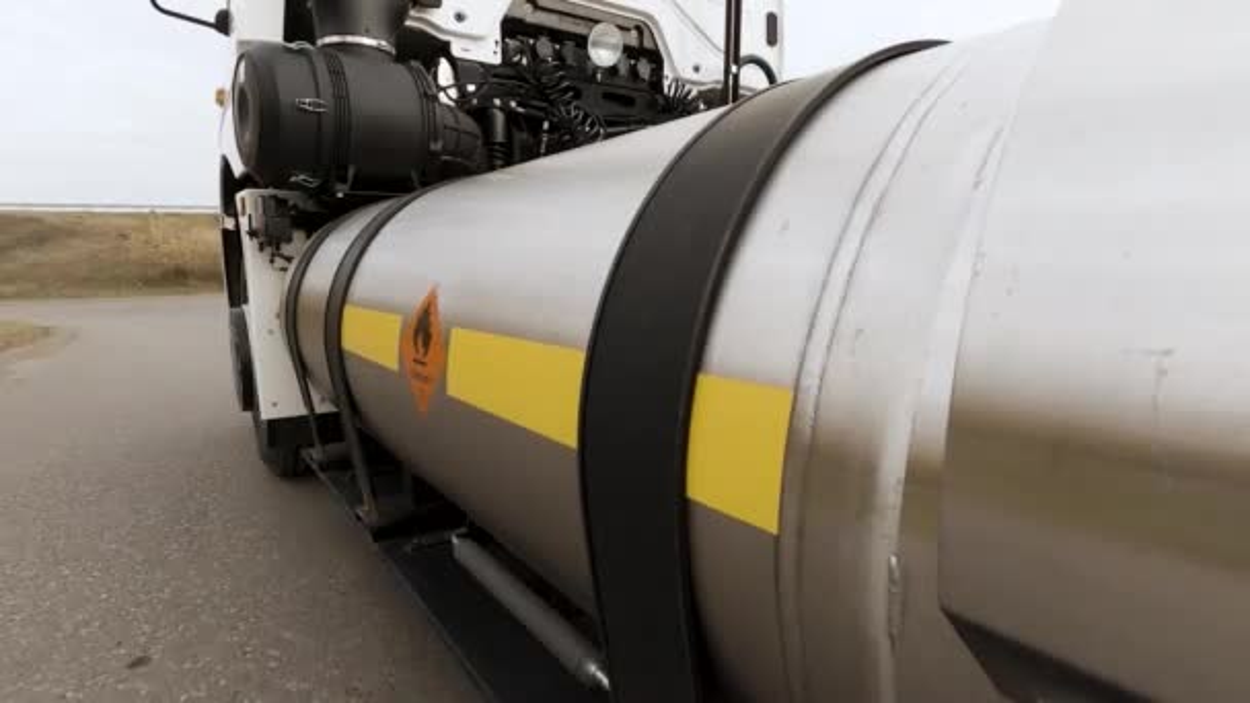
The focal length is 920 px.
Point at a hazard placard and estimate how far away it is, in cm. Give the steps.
Pixel: (424, 350)
Endpoints: (422, 414), (430, 288)
Span in the image = sqrt((430 - 422)^2 + (414 - 288)^2) = 126 px
Actual span ≈ 24.0 cm
Distance = focal length * actual span / span in the image = 920 * 24.0 / 126 = 175.2 cm
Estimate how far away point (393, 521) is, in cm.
228.7
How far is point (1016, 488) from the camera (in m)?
0.800
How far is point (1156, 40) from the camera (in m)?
0.800
